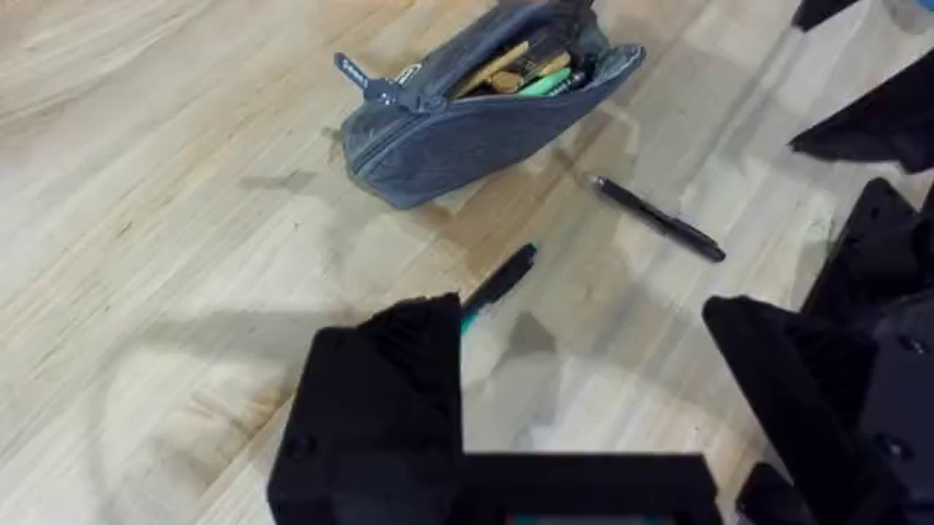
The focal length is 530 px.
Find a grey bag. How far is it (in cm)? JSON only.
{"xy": [426, 140], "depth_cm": 33.0}
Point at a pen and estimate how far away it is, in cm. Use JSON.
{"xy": [686, 234], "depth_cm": 45.1}
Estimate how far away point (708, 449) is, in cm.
42.5
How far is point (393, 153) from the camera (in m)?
0.33
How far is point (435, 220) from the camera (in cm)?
39.3
